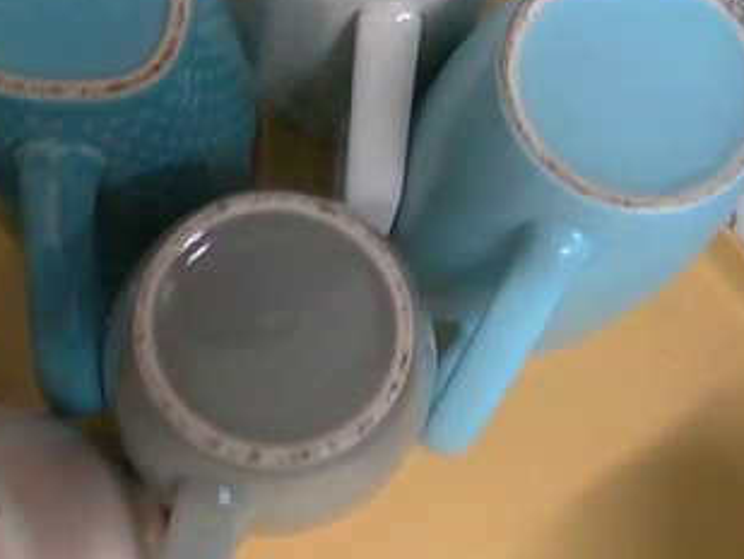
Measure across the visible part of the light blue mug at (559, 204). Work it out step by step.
Actual span ~ 6.9 cm
Endpoints: (445, 66), (638, 300)
Span in pixels = sqrt((638 - 445)**2 + (300 - 66)**2) = 303 px
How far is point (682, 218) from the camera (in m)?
0.186
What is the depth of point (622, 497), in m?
0.273
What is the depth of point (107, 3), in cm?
18.6
